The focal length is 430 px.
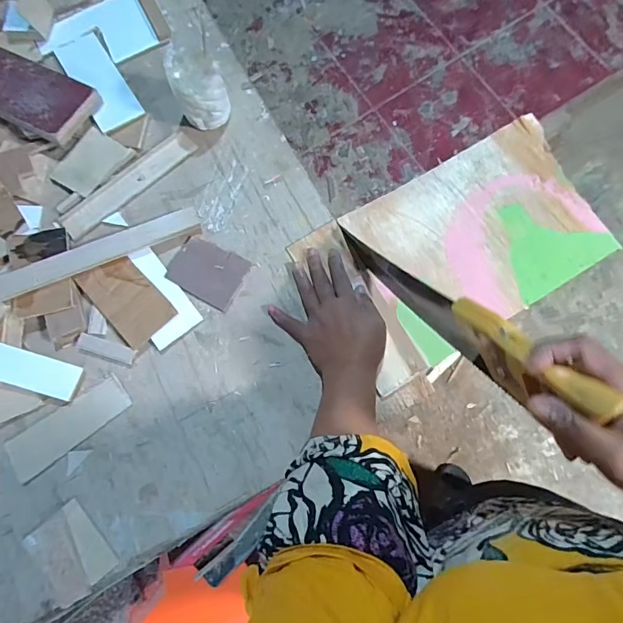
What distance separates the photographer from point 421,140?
1206mm

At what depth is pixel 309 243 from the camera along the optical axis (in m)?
0.56

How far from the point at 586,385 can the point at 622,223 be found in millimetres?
1217

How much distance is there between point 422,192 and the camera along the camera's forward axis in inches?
22.46

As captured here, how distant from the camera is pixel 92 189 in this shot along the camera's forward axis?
0.58m

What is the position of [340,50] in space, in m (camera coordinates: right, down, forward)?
(0.084, -0.766, 1.277)

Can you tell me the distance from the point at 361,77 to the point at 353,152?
23.7 centimetres

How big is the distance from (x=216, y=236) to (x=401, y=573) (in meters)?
0.43

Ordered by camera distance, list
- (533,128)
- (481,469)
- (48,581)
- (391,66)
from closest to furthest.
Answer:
1. (48,581)
2. (533,128)
3. (481,469)
4. (391,66)

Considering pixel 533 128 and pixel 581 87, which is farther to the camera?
pixel 581 87

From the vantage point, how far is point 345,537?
0.28 m

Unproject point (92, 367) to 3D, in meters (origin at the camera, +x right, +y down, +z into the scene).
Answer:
(-0.269, 0.069, 0.533)

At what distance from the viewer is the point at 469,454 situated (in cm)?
114.0

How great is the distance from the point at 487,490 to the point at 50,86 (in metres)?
1.23

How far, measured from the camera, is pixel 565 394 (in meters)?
0.29

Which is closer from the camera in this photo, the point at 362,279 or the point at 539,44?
the point at 362,279

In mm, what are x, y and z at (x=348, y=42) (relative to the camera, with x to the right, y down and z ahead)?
(109, -789, 1276)

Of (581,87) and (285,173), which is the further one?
(581,87)

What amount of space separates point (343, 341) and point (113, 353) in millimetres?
283

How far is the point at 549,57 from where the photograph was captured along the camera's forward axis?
4.022ft

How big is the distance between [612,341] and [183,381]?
3.829ft

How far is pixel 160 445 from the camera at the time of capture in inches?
20.51

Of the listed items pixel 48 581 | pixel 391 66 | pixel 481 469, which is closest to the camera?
pixel 48 581
